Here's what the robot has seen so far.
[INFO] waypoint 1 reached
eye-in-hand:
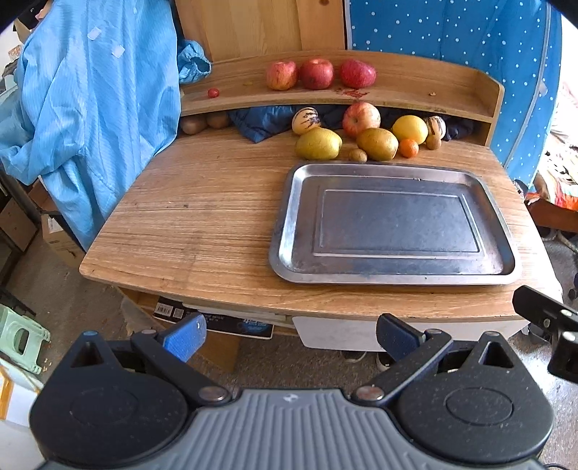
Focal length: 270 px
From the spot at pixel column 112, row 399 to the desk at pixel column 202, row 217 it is 332 mm.
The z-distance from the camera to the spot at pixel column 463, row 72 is 377 mm.
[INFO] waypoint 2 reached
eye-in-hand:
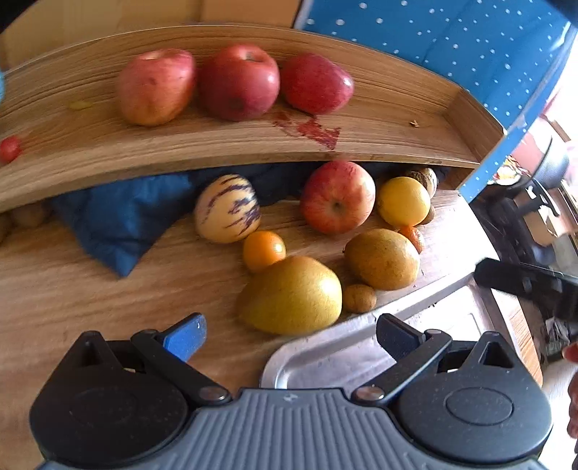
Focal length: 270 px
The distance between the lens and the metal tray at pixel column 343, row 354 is 201 mm.
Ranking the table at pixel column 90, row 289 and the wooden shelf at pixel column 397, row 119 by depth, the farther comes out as the wooden shelf.
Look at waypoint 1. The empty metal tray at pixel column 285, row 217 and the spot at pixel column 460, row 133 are 398 mm apart.
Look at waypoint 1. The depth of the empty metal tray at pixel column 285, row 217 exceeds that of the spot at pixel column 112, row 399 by 274 mm.
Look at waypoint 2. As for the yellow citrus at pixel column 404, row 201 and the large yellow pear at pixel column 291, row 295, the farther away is the yellow citrus.
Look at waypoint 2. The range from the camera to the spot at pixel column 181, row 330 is 108 mm.
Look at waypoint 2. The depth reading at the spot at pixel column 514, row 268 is 108 mm.
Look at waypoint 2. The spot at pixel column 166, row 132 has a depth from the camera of 178 mm.
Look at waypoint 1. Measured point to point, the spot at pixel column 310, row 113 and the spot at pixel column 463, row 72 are 356 mm apart.
